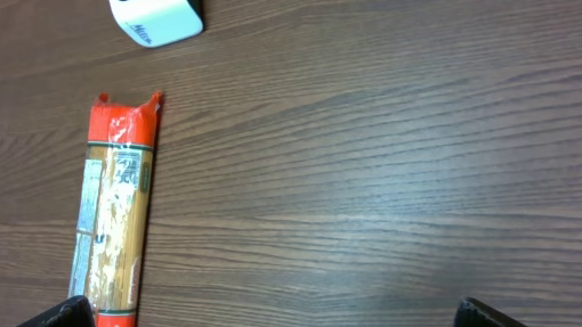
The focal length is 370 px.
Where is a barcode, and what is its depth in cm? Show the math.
Location: (127, 176)
Endpoints: (126, 184), (128, 152)
Size in pixels = √((128 − 126)² + (184 − 152)²) = 32 px
True size ≈ 3.5 cm
Distance from the camera = focal length × true size / size in pixels = 370 × 3.5 / 32 = 40.5 cm
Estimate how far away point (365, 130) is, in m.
0.36
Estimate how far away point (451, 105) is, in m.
0.33
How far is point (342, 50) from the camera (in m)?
0.37
